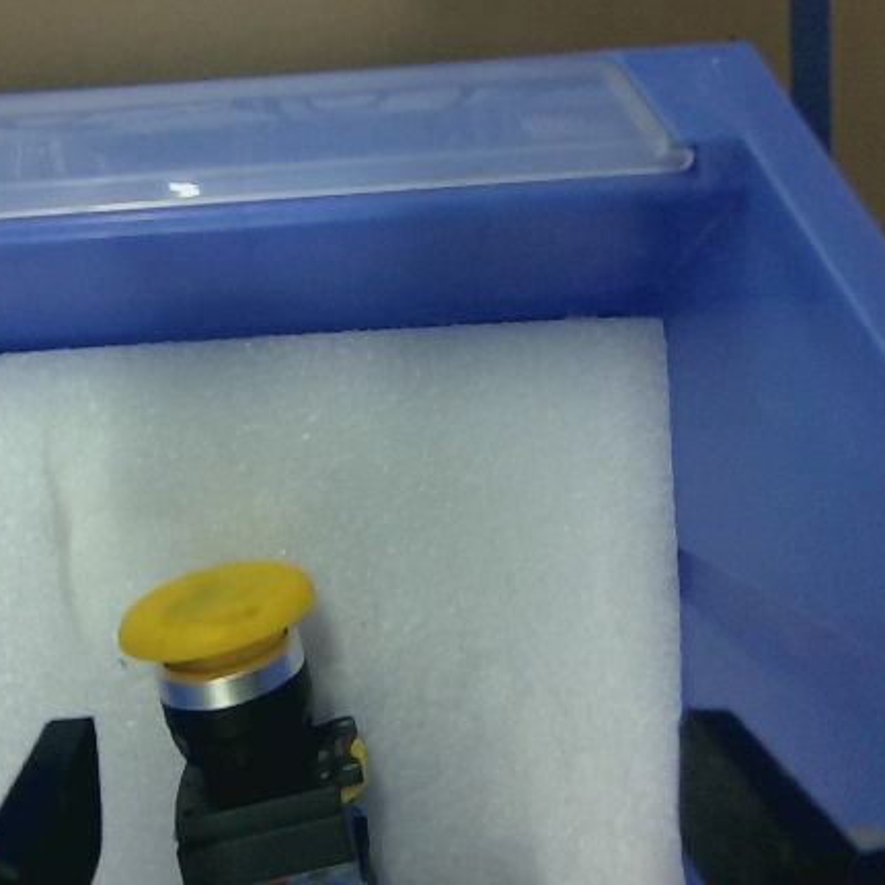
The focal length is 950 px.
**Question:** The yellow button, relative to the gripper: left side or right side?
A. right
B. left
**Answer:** B. left

